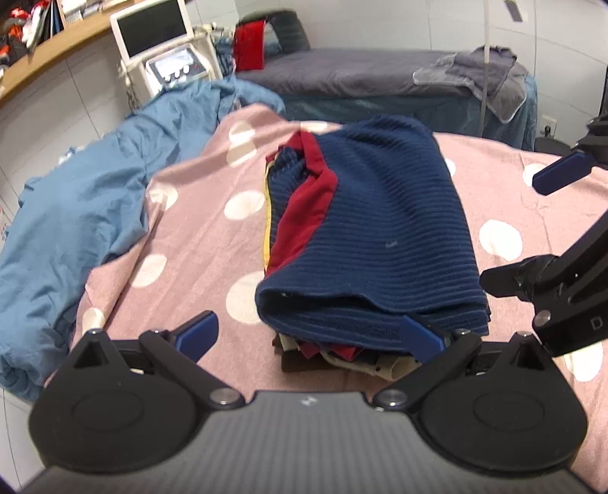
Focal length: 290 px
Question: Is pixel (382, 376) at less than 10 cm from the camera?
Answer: no

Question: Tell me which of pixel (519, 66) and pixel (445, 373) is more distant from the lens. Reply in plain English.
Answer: The farther one is pixel (519, 66).

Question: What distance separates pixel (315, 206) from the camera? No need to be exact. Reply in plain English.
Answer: It's about 26 cm away.

